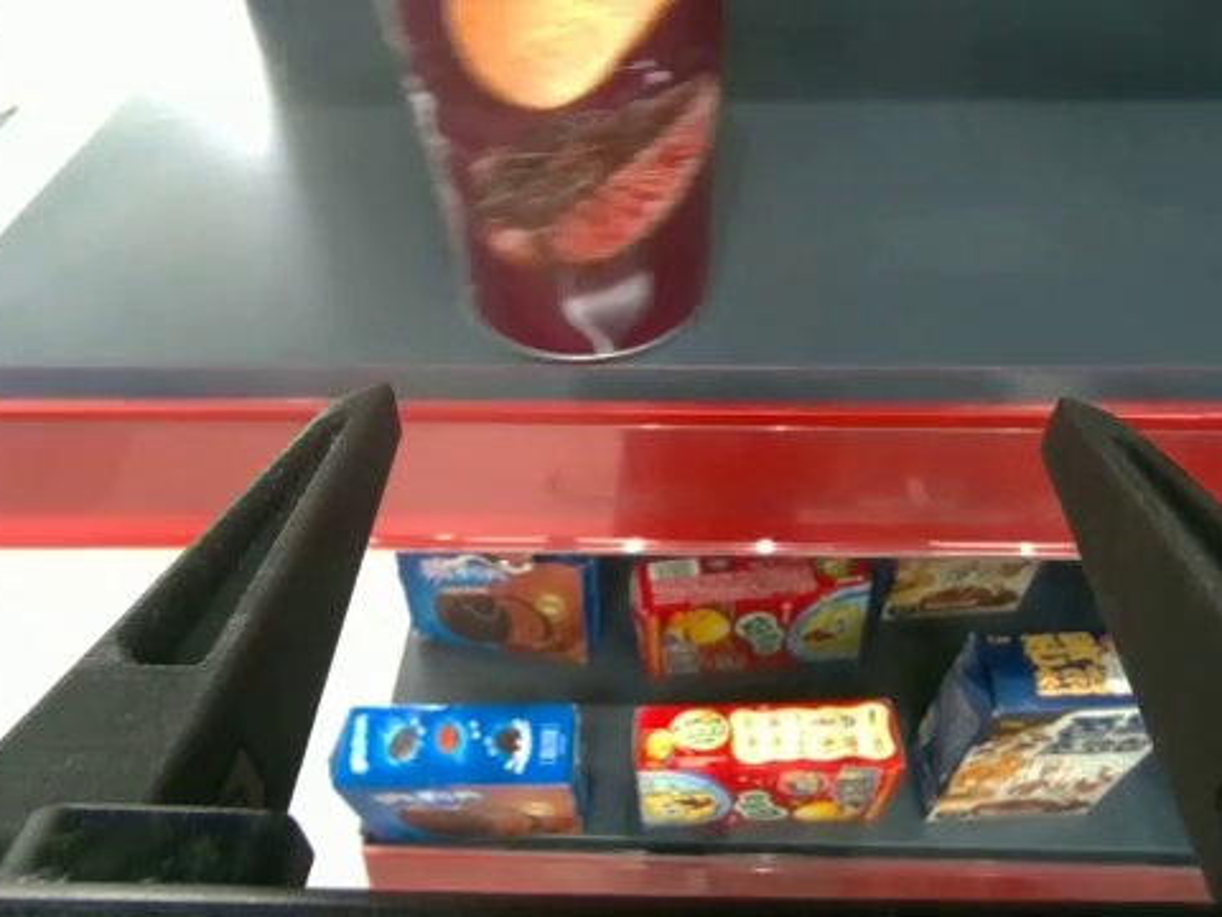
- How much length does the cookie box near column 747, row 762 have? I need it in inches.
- 5.2 in
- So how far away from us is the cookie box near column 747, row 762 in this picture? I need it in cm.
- 41.3 cm
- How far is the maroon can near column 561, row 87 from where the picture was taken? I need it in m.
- 0.140 m
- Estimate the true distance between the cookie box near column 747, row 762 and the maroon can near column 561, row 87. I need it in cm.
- 35.0 cm
